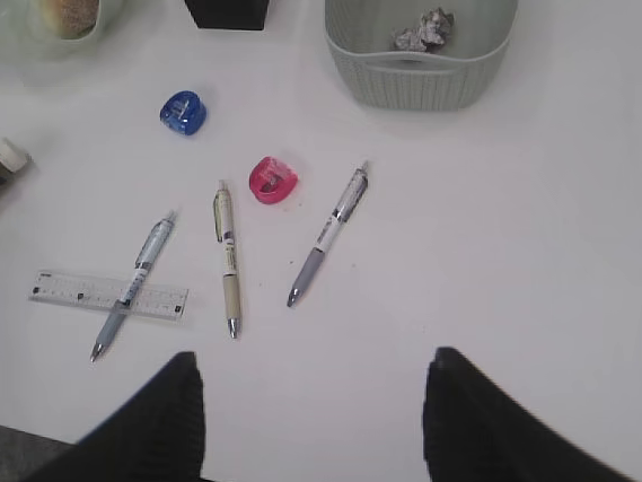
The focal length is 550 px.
<question>How much does the wrist need to advance for the fingertips to be even with the grey pen seen at (159, 234)?</question>
<answer>about 370 millimetres</answer>
<question>Shift the hand to face the basket seen at (385, 78): how much over and up or down?</question>
<answer>68 millimetres to the right, 13 millimetres up</answer>
<question>How far must I push the gripper forward so the fingertips line up with the basket seen at (385, 78)?</question>
<answer>about 368 millimetres</answer>
